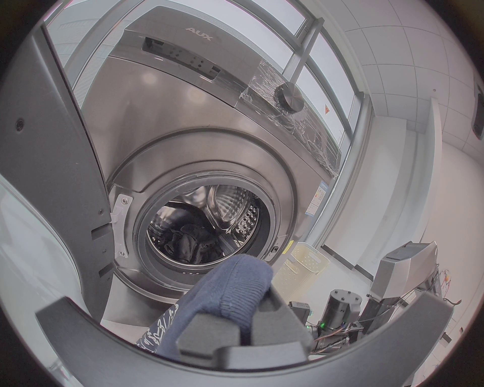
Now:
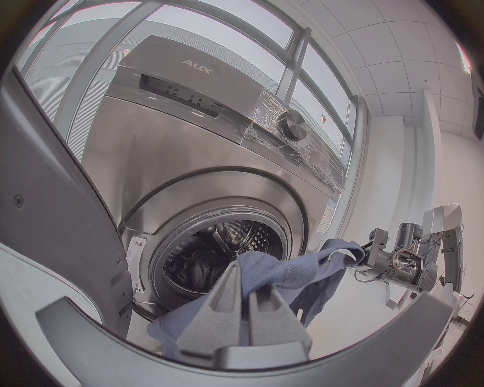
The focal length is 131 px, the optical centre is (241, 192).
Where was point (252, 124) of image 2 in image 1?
[247, 89]
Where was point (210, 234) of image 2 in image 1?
[201, 209]
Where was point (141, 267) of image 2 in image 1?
[126, 228]
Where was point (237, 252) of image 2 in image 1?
[226, 230]
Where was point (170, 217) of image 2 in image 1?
[158, 175]
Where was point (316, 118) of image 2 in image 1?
[318, 108]
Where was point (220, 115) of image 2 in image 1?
[216, 77]
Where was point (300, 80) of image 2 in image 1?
[307, 68]
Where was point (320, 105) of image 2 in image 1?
[324, 96]
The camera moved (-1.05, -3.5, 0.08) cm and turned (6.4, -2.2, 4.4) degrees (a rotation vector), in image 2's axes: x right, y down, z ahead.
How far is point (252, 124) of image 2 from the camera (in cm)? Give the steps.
In image 1: (247, 89)
Lens distortion: too large to triangulate
Estimated depth ≈ 18.4 cm
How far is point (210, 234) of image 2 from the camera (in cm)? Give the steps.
In image 1: (201, 209)
Lens distortion: small
With the camera's turn undone = (201, 209) rotated by (-6.4, 2.2, -4.4) degrees = (208, 227)
Disparity in y = 227 - 234 = -7 px, too small to triangulate
Estimated depth ≈ 52.8 cm
